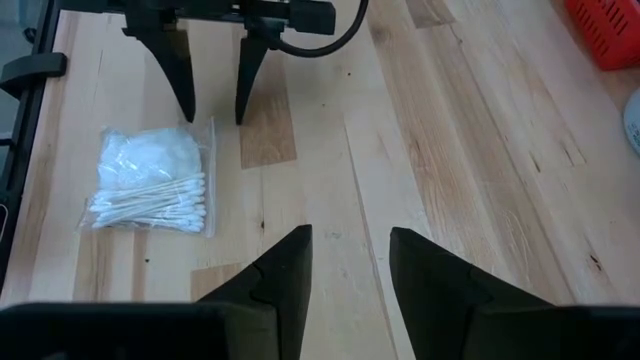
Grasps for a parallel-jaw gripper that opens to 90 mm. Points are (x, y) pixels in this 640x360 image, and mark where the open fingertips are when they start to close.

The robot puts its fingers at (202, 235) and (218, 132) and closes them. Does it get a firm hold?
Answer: No

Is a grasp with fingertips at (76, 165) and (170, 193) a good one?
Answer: No

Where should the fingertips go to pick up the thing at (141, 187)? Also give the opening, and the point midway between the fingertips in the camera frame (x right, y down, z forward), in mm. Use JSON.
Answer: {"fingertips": [[111, 234], [132, 131]], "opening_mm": 90, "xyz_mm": [-159, -2, 258]}

